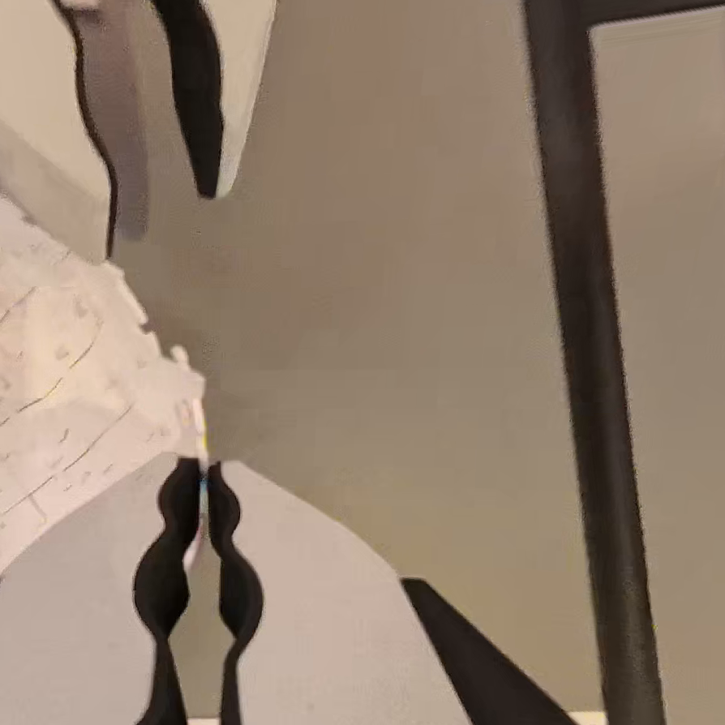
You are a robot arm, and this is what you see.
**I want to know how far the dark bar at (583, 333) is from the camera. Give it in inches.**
About 11.2 in

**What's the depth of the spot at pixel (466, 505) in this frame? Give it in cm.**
About 26.1 cm

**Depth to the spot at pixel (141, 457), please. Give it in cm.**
About 20.2 cm

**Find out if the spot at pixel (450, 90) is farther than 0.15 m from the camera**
Yes

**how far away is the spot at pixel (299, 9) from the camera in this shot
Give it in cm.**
About 27.4 cm

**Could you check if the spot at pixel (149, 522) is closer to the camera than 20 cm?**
Yes

